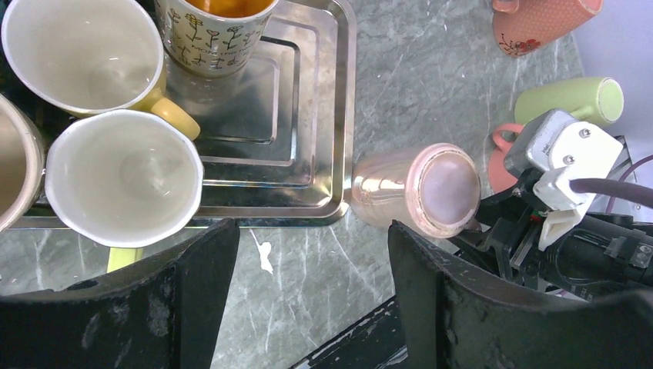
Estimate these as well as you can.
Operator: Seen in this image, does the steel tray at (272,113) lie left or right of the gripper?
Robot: left
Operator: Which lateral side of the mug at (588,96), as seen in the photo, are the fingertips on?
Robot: left
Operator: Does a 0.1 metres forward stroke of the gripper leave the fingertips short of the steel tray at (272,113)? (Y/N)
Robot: Y
